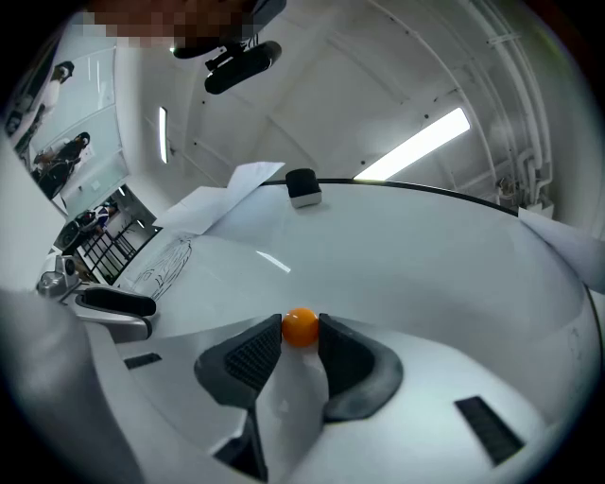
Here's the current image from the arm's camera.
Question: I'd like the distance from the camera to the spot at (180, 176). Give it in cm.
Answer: Close to 266.6 centimetres.

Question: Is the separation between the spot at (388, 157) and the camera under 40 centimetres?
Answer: no

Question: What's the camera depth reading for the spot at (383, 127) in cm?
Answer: It's 136.3 centimetres away.

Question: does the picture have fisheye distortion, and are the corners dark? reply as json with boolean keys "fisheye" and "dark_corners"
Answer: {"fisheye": true, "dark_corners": true}

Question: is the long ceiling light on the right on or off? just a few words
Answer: it's switched on

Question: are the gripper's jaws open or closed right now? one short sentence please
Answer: the gripper is closed around a small orange ball.

